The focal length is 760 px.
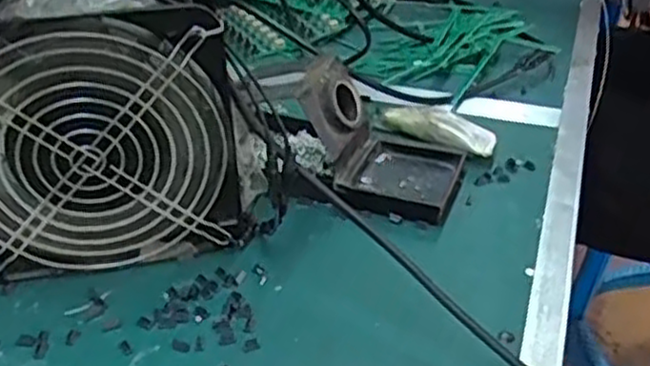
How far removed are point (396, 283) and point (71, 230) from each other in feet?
0.587

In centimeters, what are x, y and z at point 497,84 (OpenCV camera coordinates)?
(14.1, -8.0, 61.0)

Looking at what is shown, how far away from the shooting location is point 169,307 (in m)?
0.413

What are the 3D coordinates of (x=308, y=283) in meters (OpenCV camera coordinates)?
(-0.009, 0.056, 0.426)

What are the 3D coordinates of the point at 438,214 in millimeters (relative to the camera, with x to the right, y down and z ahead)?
(70, 20, 463)

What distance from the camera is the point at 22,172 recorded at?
0.401 meters

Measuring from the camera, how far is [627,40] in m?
0.962

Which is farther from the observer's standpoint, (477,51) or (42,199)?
(477,51)

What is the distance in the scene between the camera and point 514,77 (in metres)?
0.616

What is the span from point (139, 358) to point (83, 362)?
27 millimetres

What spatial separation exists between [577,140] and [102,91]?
0.336 meters

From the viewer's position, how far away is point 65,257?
1.419ft

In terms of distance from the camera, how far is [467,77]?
63.5cm

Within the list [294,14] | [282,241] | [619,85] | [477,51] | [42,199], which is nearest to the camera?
[42,199]

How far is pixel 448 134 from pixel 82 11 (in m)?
0.259

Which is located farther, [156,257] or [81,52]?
[156,257]

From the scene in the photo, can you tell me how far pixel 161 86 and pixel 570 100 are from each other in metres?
0.350

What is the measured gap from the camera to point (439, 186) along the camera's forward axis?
49.1cm

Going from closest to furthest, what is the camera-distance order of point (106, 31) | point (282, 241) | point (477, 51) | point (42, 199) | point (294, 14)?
point (106, 31)
point (42, 199)
point (282, 241)
point (477, 51)
point (294, 14)

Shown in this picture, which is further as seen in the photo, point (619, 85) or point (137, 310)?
point (619, 85)

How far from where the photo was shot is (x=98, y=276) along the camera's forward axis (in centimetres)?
43.6

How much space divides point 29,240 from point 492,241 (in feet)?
0.858

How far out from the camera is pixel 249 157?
44.5cm
